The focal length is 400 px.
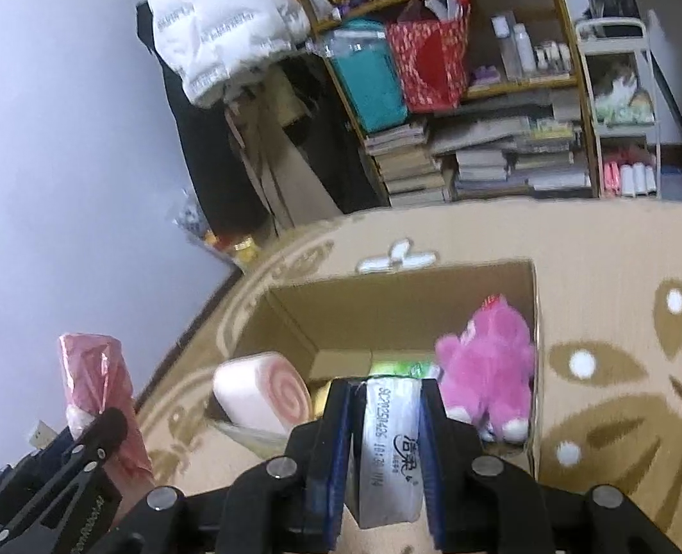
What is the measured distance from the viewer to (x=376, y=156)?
1.177m

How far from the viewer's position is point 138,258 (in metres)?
1.192

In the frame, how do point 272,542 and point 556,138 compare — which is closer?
point 272,542

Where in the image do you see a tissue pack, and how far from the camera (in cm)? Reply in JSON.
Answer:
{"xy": [389, 452], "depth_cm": 10.3}

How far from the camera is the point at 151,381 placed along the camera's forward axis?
4.021 ft

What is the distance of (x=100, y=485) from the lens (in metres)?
0.116

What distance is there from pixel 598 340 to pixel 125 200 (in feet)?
4.258

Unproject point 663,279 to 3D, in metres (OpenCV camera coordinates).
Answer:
(0.324, -0.001, 0.304)

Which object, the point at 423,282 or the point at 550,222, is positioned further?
the point at 550,222

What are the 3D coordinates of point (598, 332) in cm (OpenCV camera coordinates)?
(23.4, 5.0, 30.4)

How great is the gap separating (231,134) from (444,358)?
3.420 feet

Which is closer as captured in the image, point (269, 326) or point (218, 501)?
point (218, 501)

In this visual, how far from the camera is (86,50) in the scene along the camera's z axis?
94.7 cm

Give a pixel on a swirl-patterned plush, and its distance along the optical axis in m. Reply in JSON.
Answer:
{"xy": [263, 394], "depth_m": 0.277}

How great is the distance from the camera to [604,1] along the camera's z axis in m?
0.614

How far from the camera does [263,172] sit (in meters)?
1.215

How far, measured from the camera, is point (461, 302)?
306mm

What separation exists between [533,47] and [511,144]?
311mm

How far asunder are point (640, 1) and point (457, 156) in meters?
0.810
